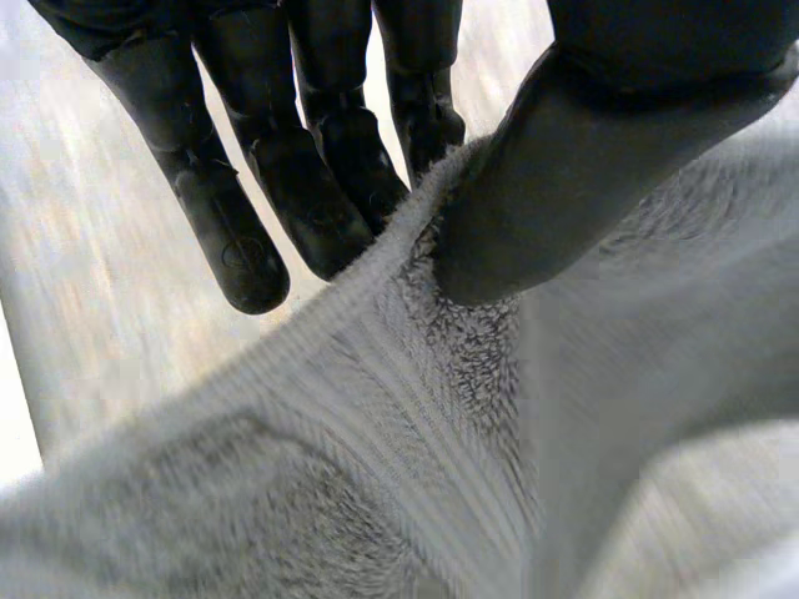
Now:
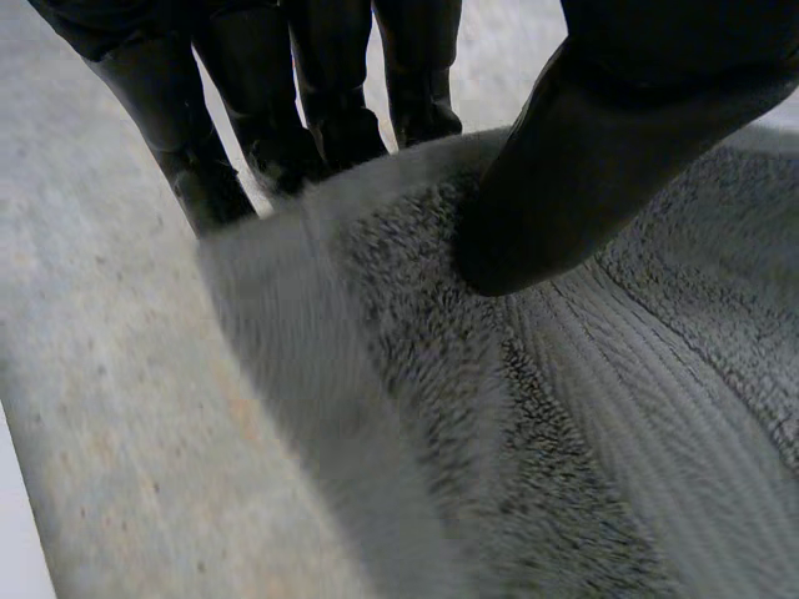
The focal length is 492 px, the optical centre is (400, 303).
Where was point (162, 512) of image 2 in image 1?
[115, 303]
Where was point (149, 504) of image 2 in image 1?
[103, 295]
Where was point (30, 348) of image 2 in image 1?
out of view
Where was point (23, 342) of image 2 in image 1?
out of view
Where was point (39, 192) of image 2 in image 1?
out of view
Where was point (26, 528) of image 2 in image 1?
out of view
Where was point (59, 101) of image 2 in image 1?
out of view
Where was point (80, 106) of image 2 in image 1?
out of view
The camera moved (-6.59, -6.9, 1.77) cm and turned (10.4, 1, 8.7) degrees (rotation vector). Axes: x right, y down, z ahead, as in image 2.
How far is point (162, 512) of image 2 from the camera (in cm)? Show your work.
Same point in image 1: (115, 303)
Lens distortion: small
With the camera's turn undone = (115, 303) rotated by (-10.4, -1, -8.7) degrees = (106, 439)
Shift in y = 439 - 512 = -73 px
Pixels from centre = 439 - 303 = 136 px
Depth = (focal length * move down - pixels from centre * move ahead) / shift = (492 * (-6.9) - 136 * 1.77) / (-73) = (-3394.8 - 240.72) / (-73) = -3635.52 / (-73) = 49.8 cm
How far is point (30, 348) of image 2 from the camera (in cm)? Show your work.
Same point in image 1: out of view, so can't triangulate
Depth by eye: about 53.0 cm
